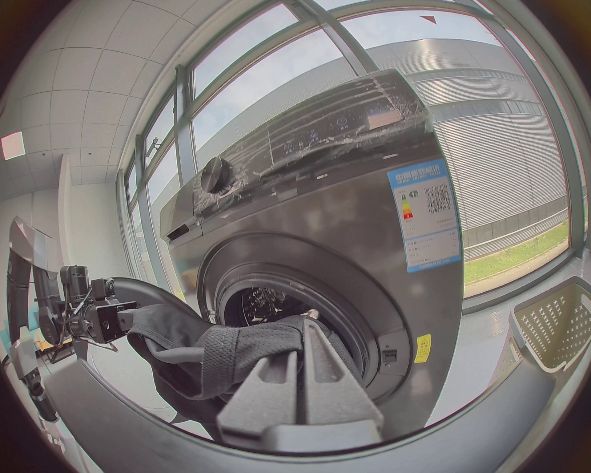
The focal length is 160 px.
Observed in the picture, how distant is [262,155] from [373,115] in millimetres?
138

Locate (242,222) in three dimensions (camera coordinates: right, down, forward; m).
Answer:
(-0.079, -0.020, 0.227)

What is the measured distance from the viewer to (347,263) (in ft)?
0.588

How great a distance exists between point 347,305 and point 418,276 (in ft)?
0.309

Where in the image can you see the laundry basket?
(553, 320)

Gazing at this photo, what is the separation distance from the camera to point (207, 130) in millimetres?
1141

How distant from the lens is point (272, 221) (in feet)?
0.675

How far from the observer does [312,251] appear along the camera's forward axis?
0.196m

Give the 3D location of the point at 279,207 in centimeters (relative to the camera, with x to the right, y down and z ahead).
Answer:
(-2.1, -3.5, 19.7)

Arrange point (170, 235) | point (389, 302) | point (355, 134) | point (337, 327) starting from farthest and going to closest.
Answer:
point (170, 235), point (337, 327), point (389, 302), point (355, 134)

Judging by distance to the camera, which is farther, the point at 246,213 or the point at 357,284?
the point at 246,213

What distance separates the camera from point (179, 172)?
1.117m

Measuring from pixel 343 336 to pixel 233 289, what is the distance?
0.201 meters

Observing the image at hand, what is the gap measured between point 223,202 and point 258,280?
133 millimetres

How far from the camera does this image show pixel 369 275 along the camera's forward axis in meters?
0.170

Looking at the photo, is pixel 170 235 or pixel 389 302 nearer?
pixel 389 302

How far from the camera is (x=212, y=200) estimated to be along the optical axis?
23.6cm

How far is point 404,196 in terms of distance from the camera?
13.9cm
